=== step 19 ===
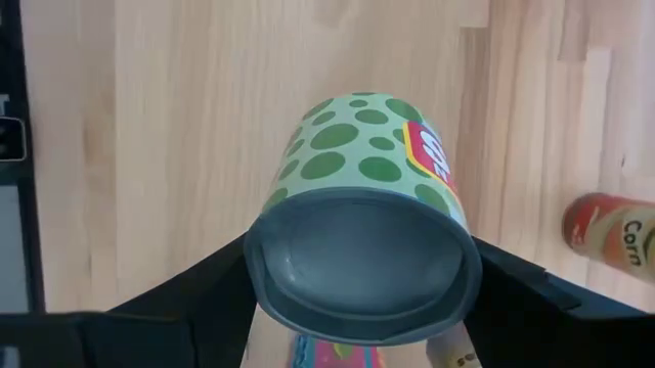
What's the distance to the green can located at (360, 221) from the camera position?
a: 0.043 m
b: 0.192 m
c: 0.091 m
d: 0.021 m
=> c: 0.091 m
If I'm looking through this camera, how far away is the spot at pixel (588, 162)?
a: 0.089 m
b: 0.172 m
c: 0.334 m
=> c: 0.334 m
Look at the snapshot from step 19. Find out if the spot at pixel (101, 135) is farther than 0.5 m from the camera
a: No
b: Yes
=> a: No
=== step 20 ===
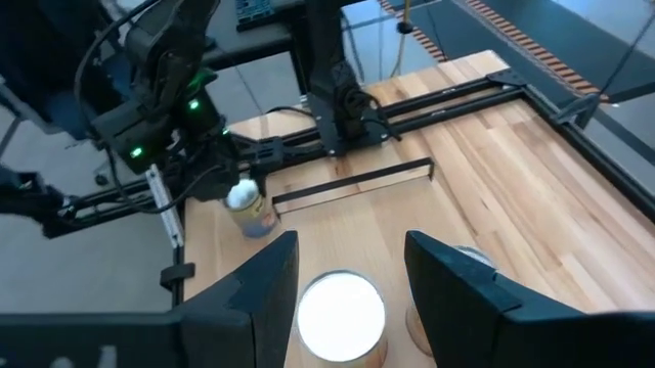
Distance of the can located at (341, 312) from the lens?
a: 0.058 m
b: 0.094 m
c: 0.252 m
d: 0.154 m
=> c: 0.252 m
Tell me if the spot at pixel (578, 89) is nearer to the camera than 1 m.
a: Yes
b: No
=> b: No
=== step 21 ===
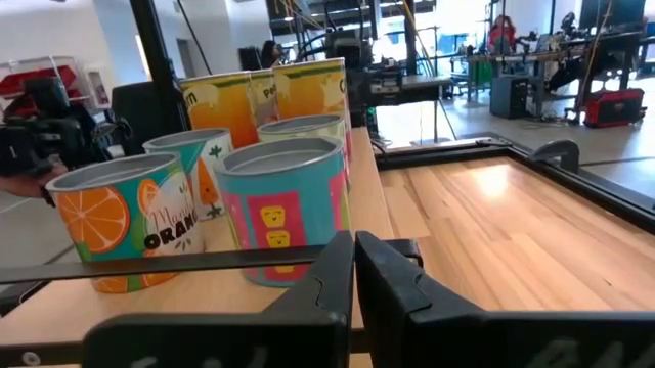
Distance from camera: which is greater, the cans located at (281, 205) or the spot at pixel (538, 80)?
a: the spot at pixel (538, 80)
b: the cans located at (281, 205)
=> a: the spot at pixel (538, 80)
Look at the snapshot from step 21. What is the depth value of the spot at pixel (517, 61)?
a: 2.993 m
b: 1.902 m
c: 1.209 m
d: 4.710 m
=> d: 4.710 m
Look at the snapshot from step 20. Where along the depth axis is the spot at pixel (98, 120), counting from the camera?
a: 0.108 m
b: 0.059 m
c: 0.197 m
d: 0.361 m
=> d: 0.361 m
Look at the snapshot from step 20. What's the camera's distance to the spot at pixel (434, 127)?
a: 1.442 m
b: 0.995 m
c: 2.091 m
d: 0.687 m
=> d: 0.687 m
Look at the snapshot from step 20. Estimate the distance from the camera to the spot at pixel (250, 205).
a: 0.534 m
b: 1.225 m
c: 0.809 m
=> a: 0.534 m
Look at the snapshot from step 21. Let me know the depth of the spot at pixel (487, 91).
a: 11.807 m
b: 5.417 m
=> b: 5.417 m
